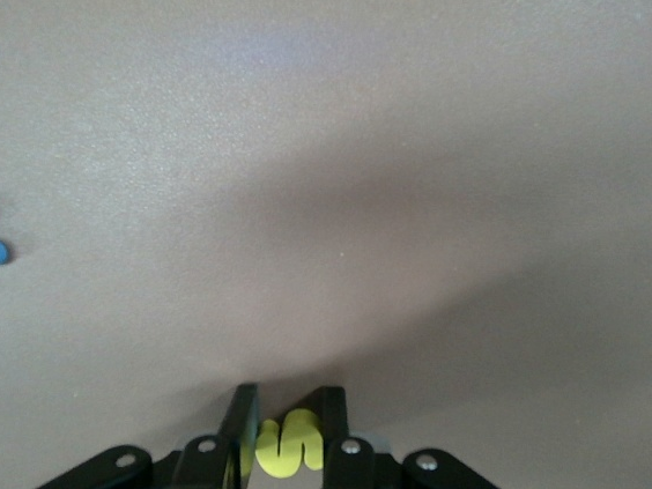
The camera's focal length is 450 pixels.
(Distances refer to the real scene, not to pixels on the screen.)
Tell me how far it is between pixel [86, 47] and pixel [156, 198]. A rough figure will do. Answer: I get 5 centimetres.
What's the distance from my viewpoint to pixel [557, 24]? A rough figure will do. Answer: It's 14 centimetres away.
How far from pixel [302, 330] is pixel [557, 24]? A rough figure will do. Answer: Close to 13 centimetres.
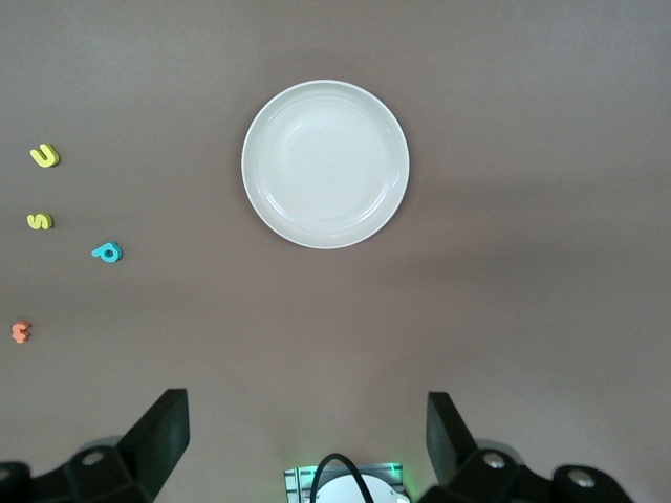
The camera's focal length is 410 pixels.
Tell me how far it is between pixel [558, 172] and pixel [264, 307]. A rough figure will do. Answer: I get 43 centimetres.
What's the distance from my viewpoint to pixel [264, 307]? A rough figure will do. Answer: It's 57 centimetres away.
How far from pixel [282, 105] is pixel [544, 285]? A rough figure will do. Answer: Close to 43 centimetres.
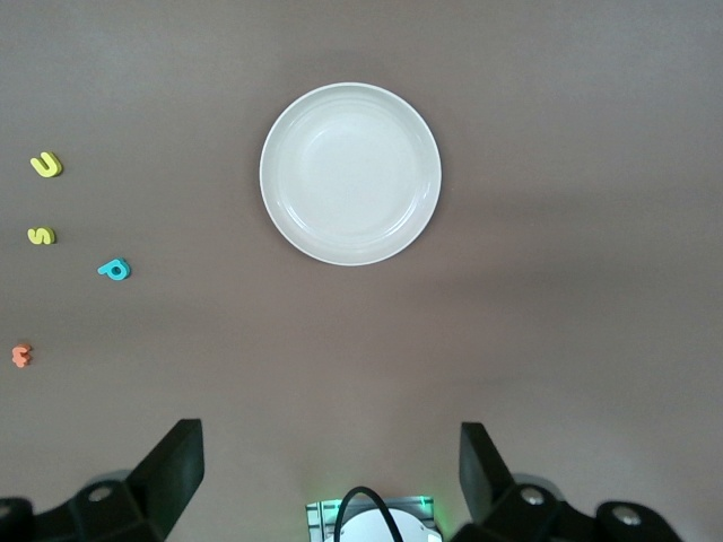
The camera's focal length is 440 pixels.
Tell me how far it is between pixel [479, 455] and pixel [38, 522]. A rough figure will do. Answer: I get 11 centimetres.
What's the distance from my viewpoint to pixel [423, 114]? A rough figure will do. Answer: It's 48 centimetres away.
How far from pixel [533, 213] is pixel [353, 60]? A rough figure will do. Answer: Close to 27 centimetres.
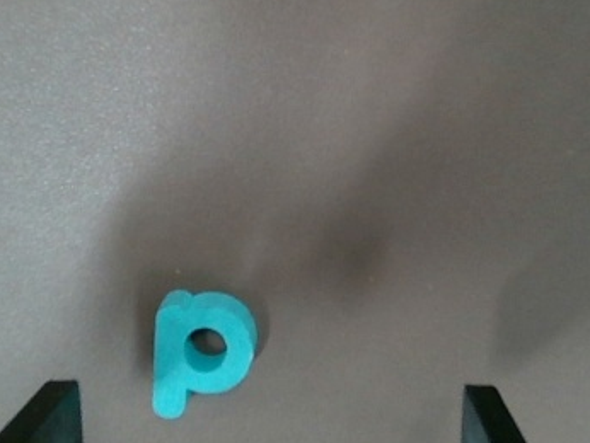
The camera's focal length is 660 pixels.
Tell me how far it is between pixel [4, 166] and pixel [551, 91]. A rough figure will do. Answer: I get 13 centimetres.
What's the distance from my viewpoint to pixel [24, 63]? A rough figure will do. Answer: It's 15 centimetres away.
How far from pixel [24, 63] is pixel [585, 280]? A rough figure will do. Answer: Close to 15 centimetres.
